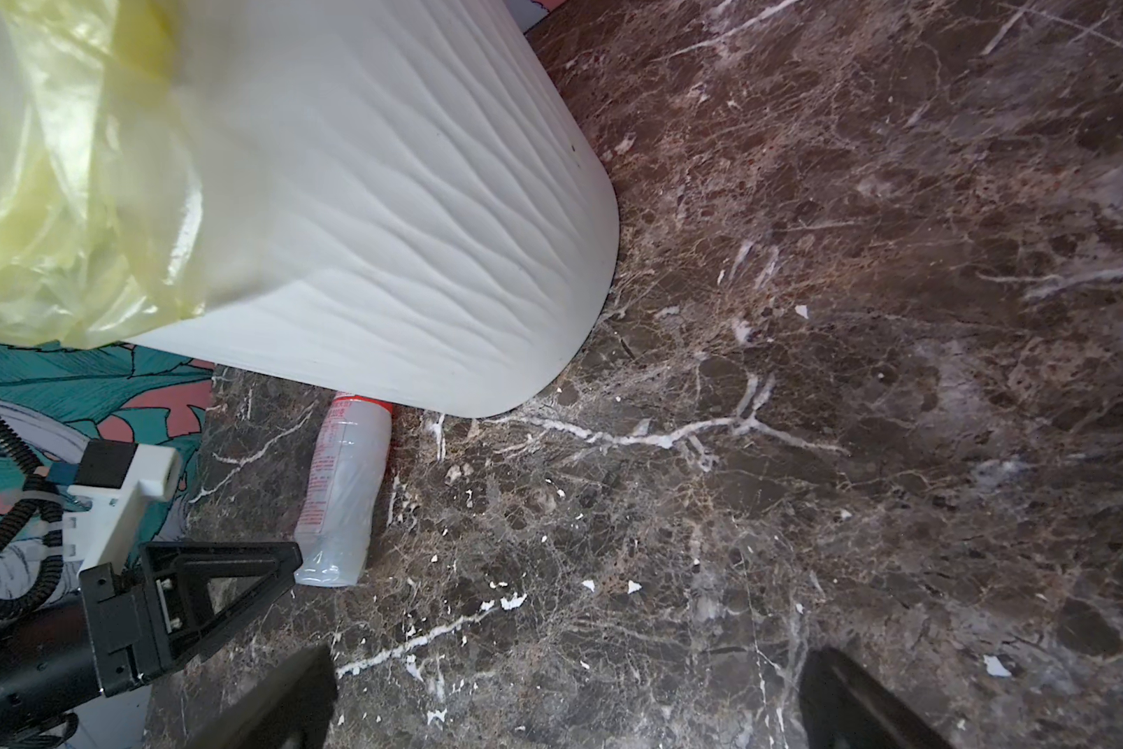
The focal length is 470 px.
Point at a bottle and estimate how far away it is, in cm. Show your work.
Pixel: (353, 435)
Endpoints: (308, 485), (375, 499)
Span in pixels = √((375 - 308)² + (499 - 485)²) = 68 px
Physical span ≈ 4.9 cm
Depth = focal length × physical span / span in pixels = 470 × 4.9 / 68 = 33.9 cm
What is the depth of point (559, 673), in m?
0.275
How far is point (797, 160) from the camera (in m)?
0.265
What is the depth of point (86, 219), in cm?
11.6
